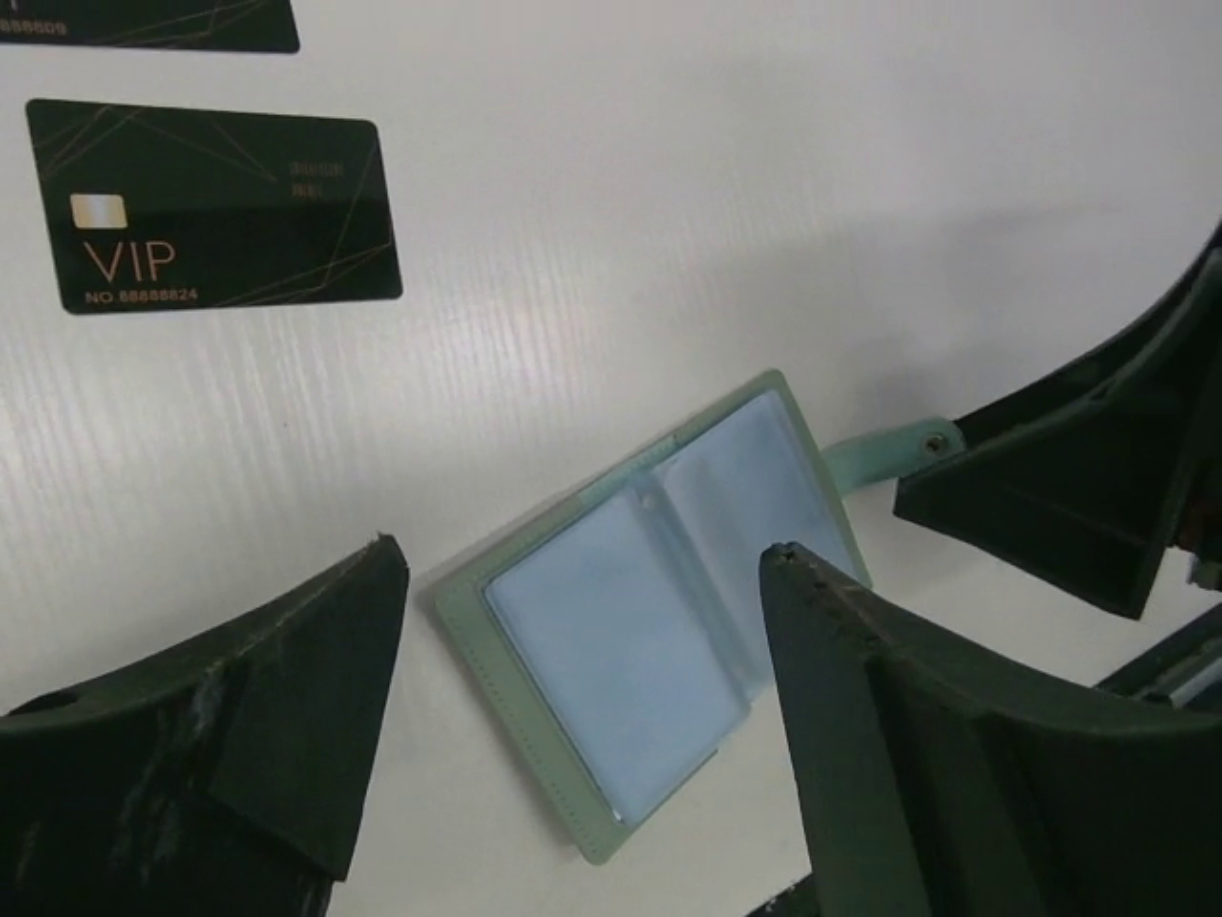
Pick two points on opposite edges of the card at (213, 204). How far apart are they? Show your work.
Physical size ≈ 5.4 cm
Endpoints: (210, 111), (218, 306)
Size in pixels = √((218 − 210)² + (306 − 111)²) = 195 px
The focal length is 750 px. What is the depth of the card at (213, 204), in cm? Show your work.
Depth = focal length × physical size ÷ size in pixels = 750 × 5.4 ÷ 195 = 20.8 cm
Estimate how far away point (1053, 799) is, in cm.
5.2
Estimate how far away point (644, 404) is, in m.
0.264
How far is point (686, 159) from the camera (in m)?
0.279
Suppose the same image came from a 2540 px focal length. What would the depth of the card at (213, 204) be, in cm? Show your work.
Depth = focal length × physical size ÷ size in pixels = 2540 × 5.4 ÷ 195 = 70.3 cm
